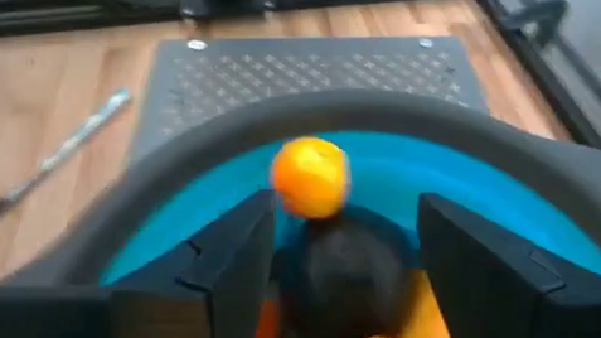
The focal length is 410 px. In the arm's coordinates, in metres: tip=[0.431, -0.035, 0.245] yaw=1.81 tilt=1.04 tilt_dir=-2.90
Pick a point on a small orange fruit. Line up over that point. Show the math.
Small orange fruit: pixel (309, 191)
Where the gripper would land: (345, 263)
Offset right in the picture ≈ -0.013 m
Offset up in the picture ≈ 0.019 m
Picture right, in the arm's axes = (cos(yaw), sin(yaw)) = (cos(1.81), sin(1.81)) = (-0.237, 0.972)
Picture up, in the arm's axes = (-sin(yaw), cos(yaw)) = (-0.972, -0.237)
Move = offset right · picture right + offset up · picture up = -0.013 · (-0.237, 0.972) + 0.019 · (-0.972, -0.237) = (-0.015, -0.017) m
New position = tip + move = (0.431, -0.035) + (-0.015, -0.017) = (0.416, -0.052) m
Length of the move = √((-0.015)² + (-0.017)²) = 0.023 m
Lined up before moving (within 0.02 m)? 0.023 ≥ 0.02, so no
